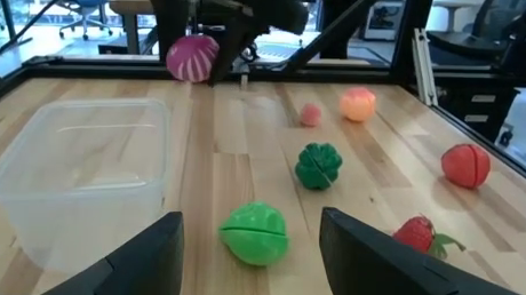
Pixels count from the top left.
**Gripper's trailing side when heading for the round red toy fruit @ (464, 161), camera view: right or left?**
left

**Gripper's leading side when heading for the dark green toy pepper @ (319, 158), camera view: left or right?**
right

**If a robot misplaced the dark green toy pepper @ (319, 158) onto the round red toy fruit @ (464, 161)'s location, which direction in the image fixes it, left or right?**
left

